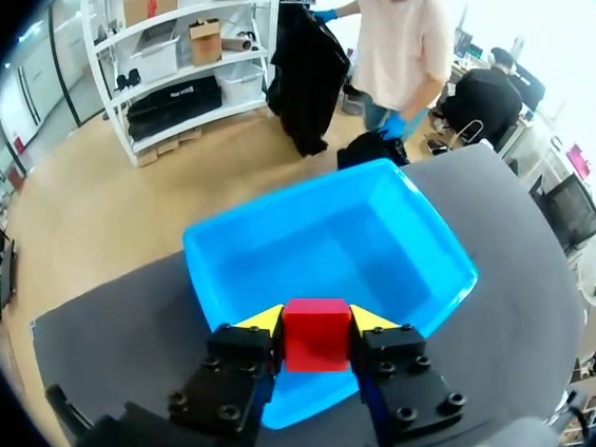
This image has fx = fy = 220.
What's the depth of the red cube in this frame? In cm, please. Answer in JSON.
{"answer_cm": 9.5}
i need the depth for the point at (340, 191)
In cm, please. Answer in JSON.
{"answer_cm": 22.3}
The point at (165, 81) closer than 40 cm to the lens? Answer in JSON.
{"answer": false}
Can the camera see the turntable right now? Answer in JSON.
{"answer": false}
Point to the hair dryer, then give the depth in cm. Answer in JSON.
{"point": null, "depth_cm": null}
